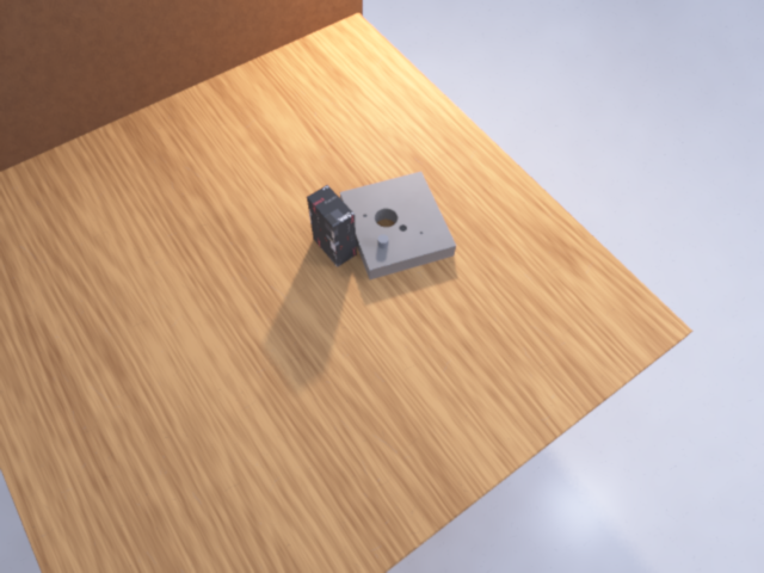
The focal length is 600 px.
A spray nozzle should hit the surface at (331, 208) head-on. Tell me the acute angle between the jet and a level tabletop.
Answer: 90°
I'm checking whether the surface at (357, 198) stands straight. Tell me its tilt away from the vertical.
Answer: 90°
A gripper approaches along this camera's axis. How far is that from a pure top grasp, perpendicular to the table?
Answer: 29°
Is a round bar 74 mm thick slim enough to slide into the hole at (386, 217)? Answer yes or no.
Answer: No
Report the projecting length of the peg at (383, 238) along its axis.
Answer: 18 mm
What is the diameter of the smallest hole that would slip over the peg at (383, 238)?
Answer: 19 mm
